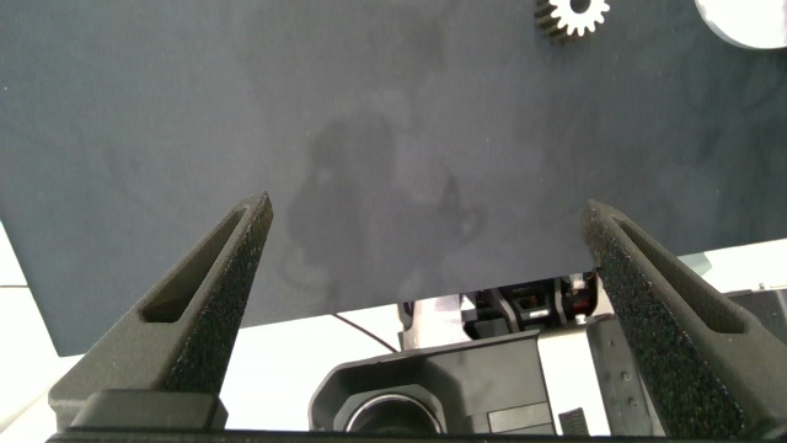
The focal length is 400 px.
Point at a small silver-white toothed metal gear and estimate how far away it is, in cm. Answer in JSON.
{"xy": [567, 17], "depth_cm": 26.7}
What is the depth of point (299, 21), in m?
0.272
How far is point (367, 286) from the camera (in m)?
0.323
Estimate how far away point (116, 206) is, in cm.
29.0
